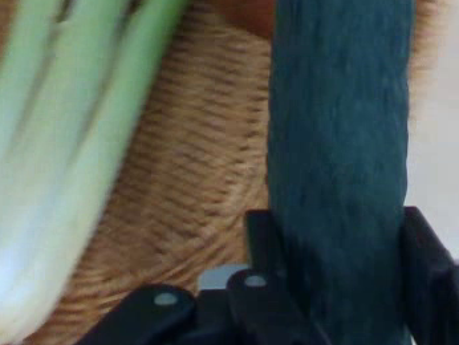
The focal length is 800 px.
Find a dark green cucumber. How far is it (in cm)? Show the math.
Pixel: (342, 84)
Opposite edges: (270, 105), (408, 111)
Size in the image = sqrt((408 - 270)^2 + (111 - 105)^2) = 138 px
Actual size: about 3.0 cm
Distance = focal length * actual size / size in the image = 800 * 3.0 / 138 = 17.4 cm
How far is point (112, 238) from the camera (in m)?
0.364
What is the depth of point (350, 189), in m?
0.172
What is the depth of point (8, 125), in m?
0.329
